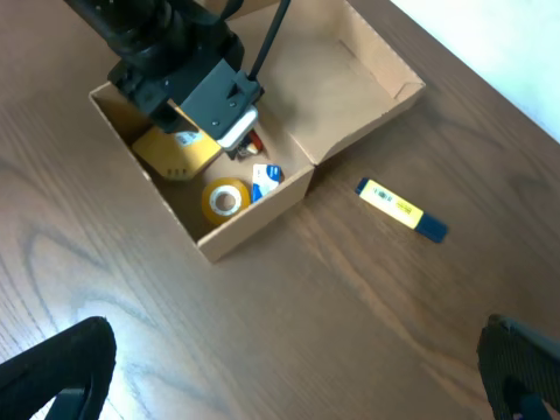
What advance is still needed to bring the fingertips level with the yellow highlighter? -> The yellow highlighter: 13.2 inches.
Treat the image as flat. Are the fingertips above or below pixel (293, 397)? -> The fingertips appear above pixel (293, 397) in the image.
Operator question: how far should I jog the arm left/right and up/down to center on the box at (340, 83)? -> Correction is 1.9 inches right and 1.0 inches up.
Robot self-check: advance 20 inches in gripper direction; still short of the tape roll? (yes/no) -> No.
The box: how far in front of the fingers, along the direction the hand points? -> 13.9 inches forward.
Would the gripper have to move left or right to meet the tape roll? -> Left.
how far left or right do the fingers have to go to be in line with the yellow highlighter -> Best guess: 4.8 inches right.
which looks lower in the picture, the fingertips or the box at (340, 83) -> In the picture, the fingertips appear lower than the box at (340, 83).
